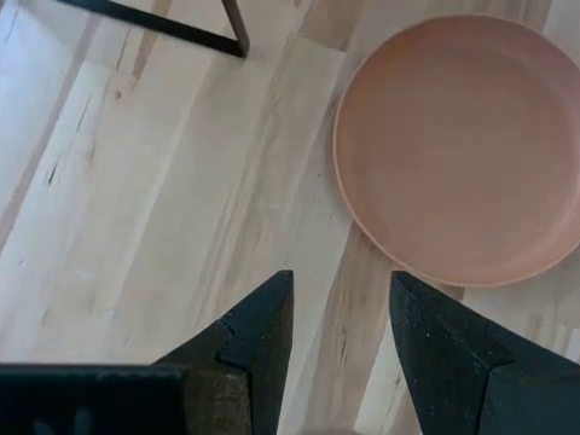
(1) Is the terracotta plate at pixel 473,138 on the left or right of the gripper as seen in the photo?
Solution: To line up with the terracotta plate at pixel 473,138, the gripper must shift right.
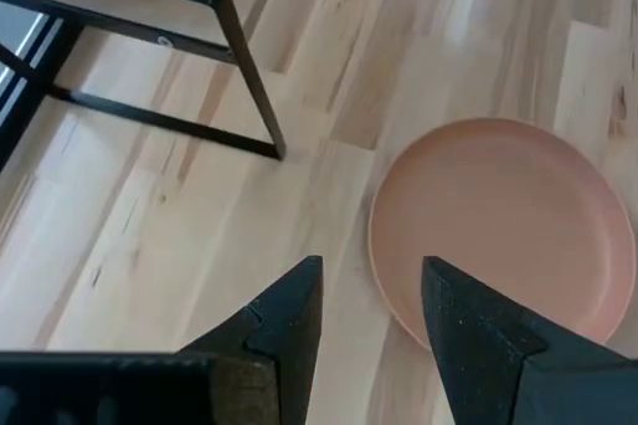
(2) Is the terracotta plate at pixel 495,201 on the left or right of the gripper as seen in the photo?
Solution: To line up with the terracotta plate at pixel 495,201, the gripper must shift right.
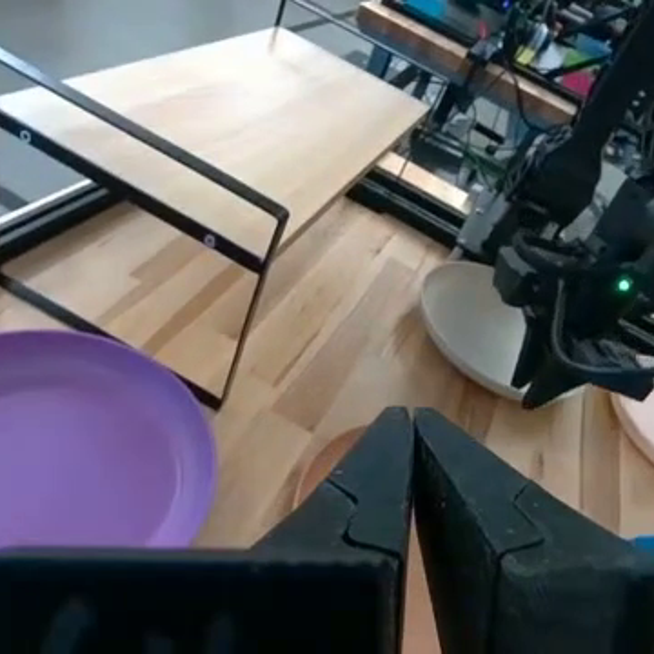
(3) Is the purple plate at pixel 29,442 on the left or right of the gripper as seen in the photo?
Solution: To line up with the purple plate at pixel 29,442, the gripper must shift left.
